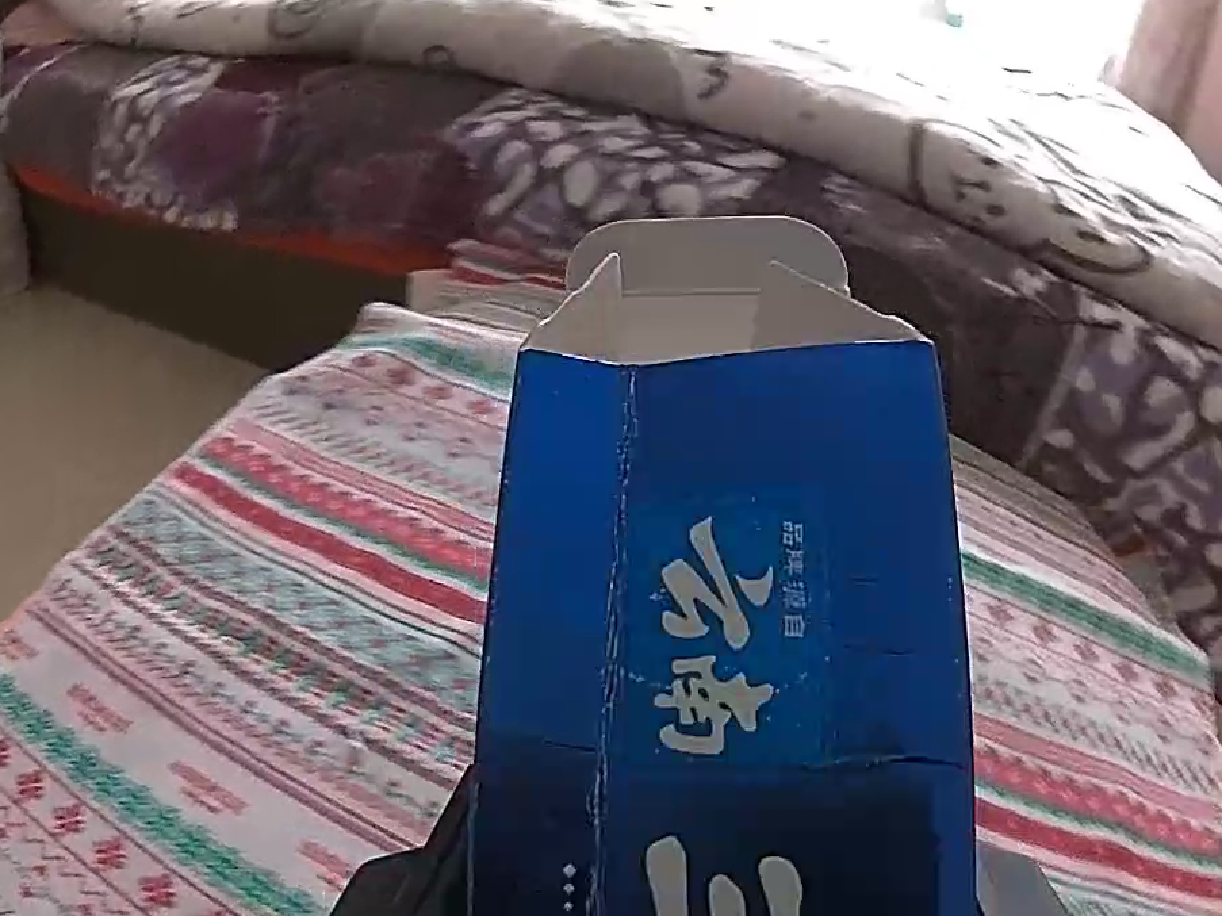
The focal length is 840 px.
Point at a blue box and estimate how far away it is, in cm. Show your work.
Location: (717, 857)
Edges: (480, 710), (969, 720)
Size in the image = sqrt((969 - 480)^2 + (720 - 710)^2) = 489 px
True size: about 5.4 cm
Depth = focal length * true size / size in the image = 840 * 5.4 / 489 = 9.3 cm
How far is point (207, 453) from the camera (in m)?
0.409
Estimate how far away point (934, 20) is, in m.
2.059
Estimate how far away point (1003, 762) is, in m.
0.371
